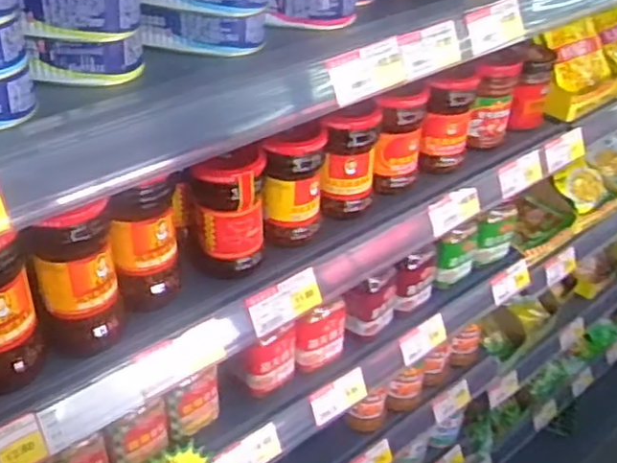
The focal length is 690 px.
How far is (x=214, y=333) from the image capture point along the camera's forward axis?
57.9 cm

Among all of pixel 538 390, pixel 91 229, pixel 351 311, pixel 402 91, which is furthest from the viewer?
pixel 538 390

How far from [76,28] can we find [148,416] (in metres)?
0.38

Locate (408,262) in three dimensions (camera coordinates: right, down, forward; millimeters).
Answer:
(123, 37, 880)

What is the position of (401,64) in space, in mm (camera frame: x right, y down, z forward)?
(76, -138, 573)

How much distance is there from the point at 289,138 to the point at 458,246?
0.40 metres

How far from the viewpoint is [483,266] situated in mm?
991

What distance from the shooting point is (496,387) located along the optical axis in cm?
126.5

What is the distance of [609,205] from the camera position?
4.055 feet

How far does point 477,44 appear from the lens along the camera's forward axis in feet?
2.10

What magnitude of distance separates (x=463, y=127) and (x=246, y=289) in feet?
1.08

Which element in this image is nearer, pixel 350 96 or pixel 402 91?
pixel 350 96

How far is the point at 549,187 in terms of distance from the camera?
1.21 meters

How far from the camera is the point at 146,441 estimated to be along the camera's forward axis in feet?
2.14

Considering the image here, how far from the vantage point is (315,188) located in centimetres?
64.2

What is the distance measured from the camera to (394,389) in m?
1.02

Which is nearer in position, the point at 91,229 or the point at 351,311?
the point at 91,229

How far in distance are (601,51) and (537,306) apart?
543 mm

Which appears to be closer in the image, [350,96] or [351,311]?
[350,96]

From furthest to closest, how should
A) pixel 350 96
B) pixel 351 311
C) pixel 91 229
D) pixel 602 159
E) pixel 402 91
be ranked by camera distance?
1. pixel 602 159
2. pixel 351 311
3. pixel 402 91
4. pixel 350 96
5. pixel 91 229

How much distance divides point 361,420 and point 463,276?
246mm

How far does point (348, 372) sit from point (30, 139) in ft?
1.67

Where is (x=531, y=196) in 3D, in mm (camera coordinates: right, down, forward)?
(375, -62, 1219)
